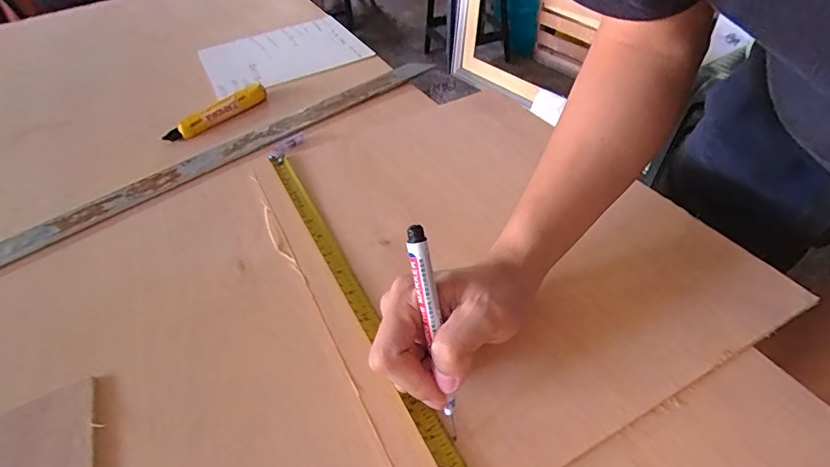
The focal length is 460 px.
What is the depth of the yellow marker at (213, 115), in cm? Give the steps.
Opposite edges: (162, 140), (265, 88)
Physical span across the view ≈ 14.9 cm
Span in pixels = √((265 - 162)² + (140 - 88)²) = 115 px
Depth = focal length × physical span / span in pixels = 460 × 14.9 / 115 = 59.6 cm
